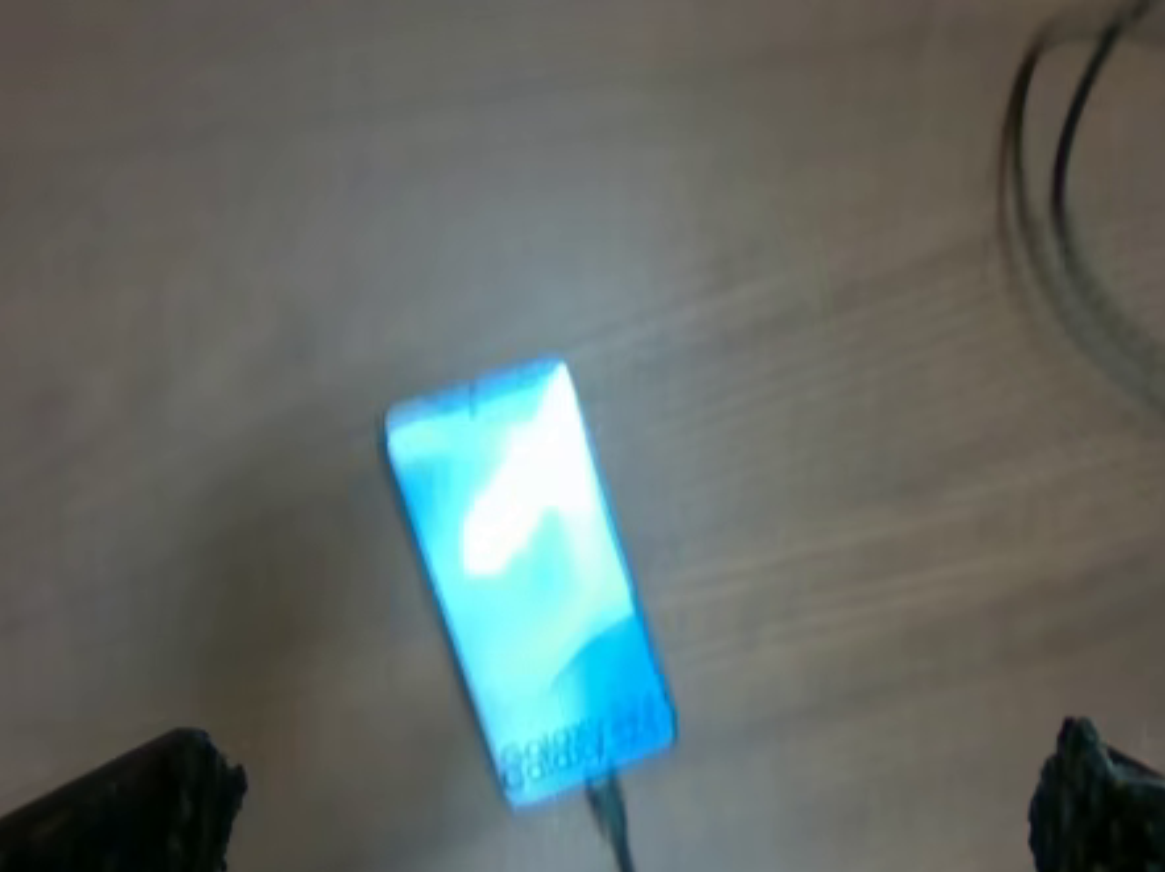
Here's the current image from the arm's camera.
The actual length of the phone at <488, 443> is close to 162 mm.
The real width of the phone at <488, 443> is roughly 72 mm.
